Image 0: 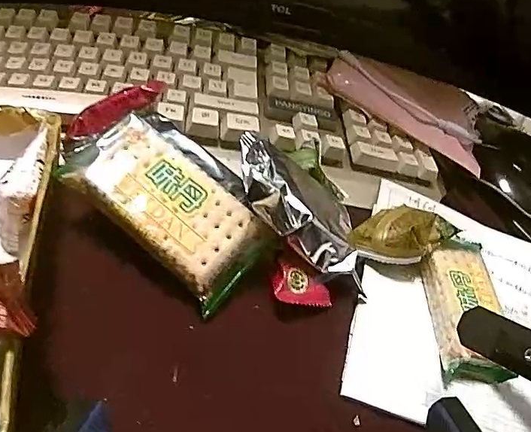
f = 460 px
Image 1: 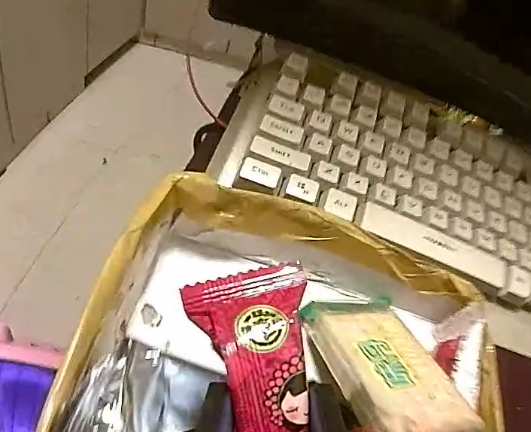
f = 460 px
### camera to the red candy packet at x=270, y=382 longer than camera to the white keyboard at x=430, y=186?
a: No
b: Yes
a

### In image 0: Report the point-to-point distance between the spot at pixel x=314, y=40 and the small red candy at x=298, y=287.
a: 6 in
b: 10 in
b

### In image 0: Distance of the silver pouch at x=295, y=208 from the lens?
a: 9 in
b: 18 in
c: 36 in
a

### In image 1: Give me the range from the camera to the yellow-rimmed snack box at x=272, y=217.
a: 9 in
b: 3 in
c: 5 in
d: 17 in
a

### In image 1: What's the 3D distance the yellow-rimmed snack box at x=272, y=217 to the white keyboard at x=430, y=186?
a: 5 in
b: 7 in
a

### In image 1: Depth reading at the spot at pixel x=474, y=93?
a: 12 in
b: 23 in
a

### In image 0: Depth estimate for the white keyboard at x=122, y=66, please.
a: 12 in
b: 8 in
a

